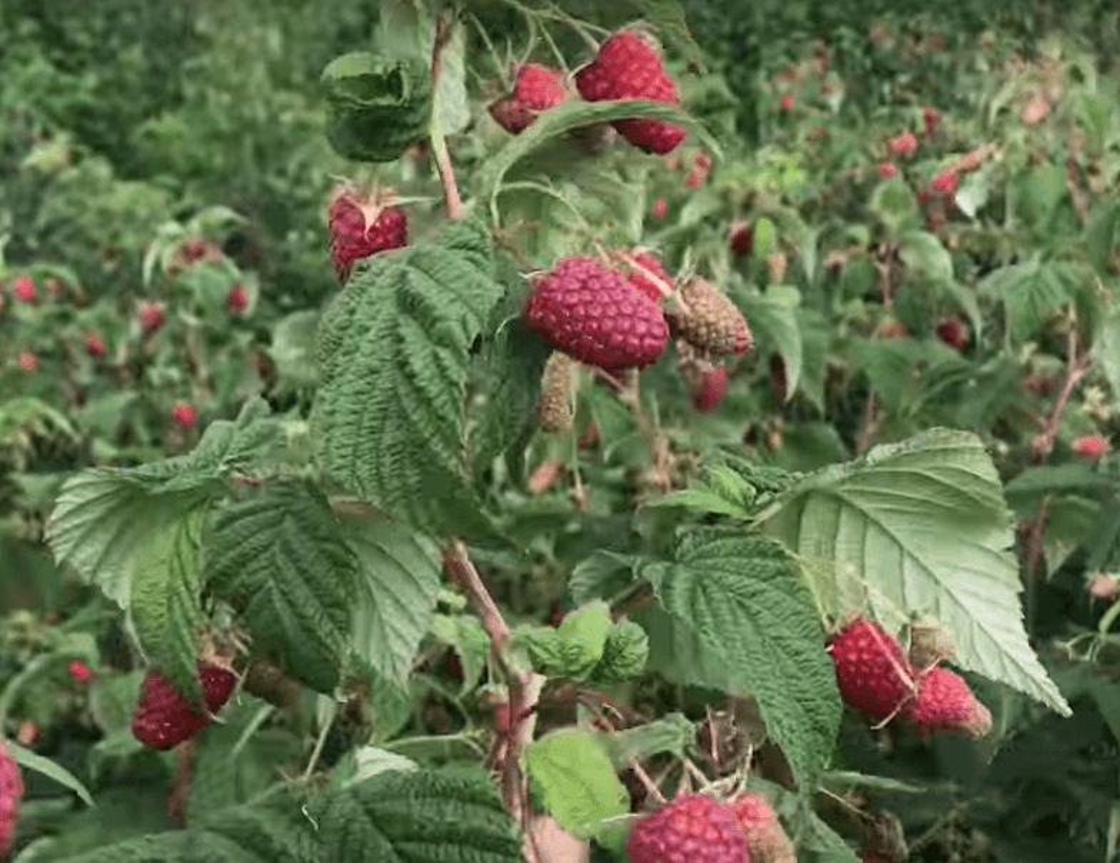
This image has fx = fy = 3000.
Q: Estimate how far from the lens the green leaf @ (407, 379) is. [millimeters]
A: Close to 571 mm.
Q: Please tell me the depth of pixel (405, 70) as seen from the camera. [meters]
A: Roughly 0.595 m.
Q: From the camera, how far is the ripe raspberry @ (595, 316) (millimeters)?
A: The depth is 595 mm.
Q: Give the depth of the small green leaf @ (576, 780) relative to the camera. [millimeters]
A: 583 mm, roughly.
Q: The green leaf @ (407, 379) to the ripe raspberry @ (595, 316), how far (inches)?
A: They're about 1.8 in apart.
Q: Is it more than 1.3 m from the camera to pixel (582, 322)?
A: No.
